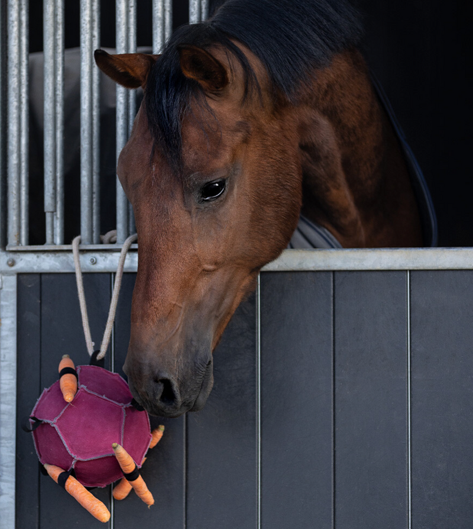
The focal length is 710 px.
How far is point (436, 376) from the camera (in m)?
1.349
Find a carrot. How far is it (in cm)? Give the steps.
Pixel: (125, 482)
Edge pixels: (116, 499), (162, 425)
Size in pixels = sqrt((162 - 116)^2 + (499 - 425)^2) = 87 px
Real size: about 15.5 cm
Depth = focal length * real size / size in pixels = 710 * 15.5 / 87 = 126.5 cm
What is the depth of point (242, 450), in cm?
135.6
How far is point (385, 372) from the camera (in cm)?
135.3
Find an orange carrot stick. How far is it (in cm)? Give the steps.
Pixel: (81, 494)
Edge pixels: (45, 463), (109, 519)
Size in pixels = sqrt((109 - 45)^2 + (519 - 463)^2) = 85 px
Real size: about 14.0 cm
Depth = focal length * real size / size in pixels = 710 * 14.0 / 85 = 116.9 cm
